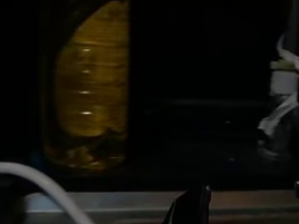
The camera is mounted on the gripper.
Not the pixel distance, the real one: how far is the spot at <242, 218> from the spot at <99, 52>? ~217 millimeters
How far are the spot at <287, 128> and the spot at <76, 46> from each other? ~229 millimeters
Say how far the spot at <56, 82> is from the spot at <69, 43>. ~41 millimeters
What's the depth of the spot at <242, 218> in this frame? ~437 millimeters
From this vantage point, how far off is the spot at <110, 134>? ~470 millimeters
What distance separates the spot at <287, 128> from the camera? ~459 millimeters
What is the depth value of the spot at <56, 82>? ~466 millimeters
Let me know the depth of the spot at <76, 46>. ~452 millimeters
